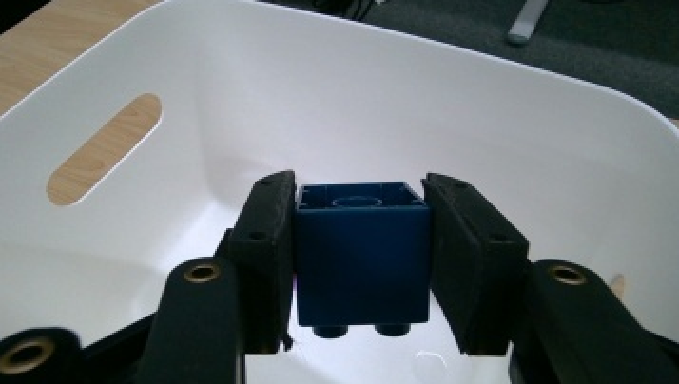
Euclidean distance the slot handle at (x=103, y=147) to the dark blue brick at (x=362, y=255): 35.9 centimeters
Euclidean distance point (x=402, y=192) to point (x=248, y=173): 22.4 centimeters
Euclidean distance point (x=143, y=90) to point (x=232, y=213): 11.3 centimeters
